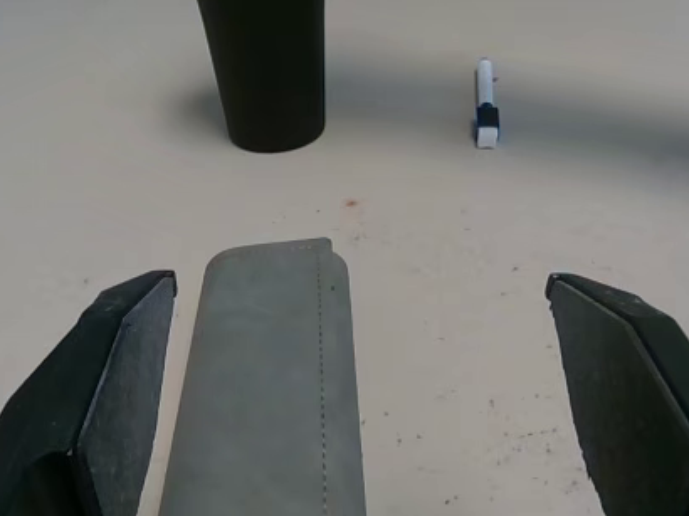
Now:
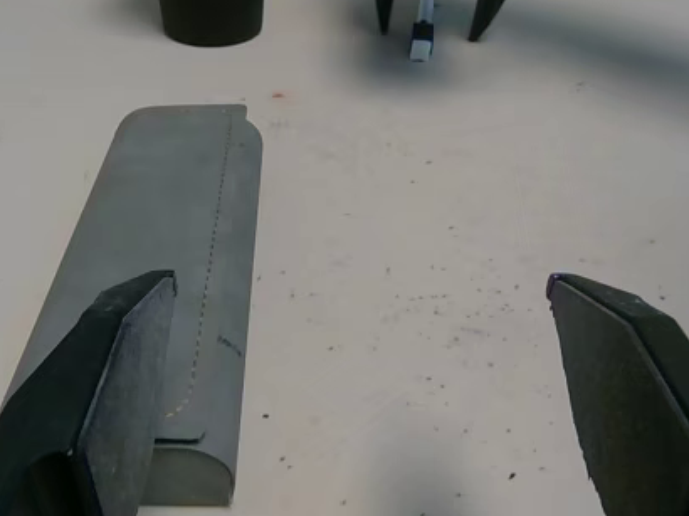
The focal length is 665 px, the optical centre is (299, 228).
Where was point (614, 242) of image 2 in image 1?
out of view
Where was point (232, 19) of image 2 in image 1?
[297, 124]
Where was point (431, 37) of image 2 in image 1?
[496, 122]
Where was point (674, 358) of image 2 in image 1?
on the gripper
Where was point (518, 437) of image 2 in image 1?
out of view
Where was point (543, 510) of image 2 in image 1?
out of view
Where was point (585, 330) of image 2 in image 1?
on the gripper
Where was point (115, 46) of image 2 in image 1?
[185, 161]
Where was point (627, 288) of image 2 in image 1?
out of view
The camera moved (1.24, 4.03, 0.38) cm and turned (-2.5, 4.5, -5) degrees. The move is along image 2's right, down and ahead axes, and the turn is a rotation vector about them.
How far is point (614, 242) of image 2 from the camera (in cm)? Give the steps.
In image 1: out of view, so can't triangulate
Depth ≈ 24.5 cm
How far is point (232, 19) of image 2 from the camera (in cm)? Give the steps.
In image 1: (297, 124)
Lens distortion: small
With the camera's turn undone = (297, 124) rotated by (2.5, -4.5, 5) degrees = (255, 92)
Shift in y = 92 - 19 = 73 px
Pixels from centre = 92 - 228 = -136 px
Depth = (focal length * move down - pixels from centre * move ahead) / shift = (665 * 4.03 - (-136) * 0.38) / 73 = (2679.95 - (-51.68)) / 73 = 2731.63 / 73 = 37.4 cm
